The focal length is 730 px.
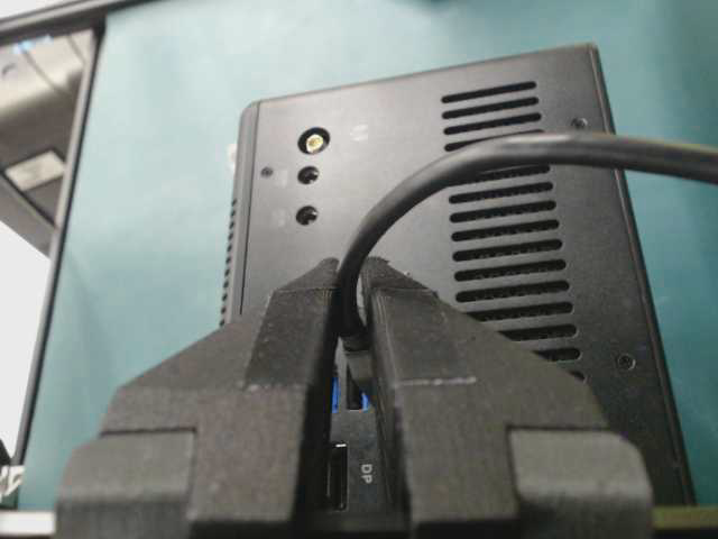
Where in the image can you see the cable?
[505, 146]

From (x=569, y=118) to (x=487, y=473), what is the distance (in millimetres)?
155

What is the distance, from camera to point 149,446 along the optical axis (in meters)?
0.079

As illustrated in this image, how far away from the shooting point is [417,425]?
82 mm

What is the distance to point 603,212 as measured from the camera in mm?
191

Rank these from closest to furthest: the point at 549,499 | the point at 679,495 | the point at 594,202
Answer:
the point at 549,499 < the point at 679,495 < the point at 594,202

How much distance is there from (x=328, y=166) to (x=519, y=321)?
0.073m

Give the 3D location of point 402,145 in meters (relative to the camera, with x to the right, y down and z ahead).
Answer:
(0.014, -0.040, 0.213)

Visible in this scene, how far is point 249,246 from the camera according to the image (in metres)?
0.206

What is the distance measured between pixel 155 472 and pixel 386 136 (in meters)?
0.156

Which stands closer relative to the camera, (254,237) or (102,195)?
(254,237)

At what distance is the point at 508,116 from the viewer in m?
0.211

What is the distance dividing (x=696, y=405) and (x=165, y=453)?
294 millimetres

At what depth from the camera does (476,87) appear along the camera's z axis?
0.219 metres

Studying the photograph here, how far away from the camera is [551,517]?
0.236 feet

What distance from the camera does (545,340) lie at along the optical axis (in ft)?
0.587

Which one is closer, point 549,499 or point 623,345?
point 549,499

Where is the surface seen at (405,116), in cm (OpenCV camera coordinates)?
(1.5, -4.9, 21.7)
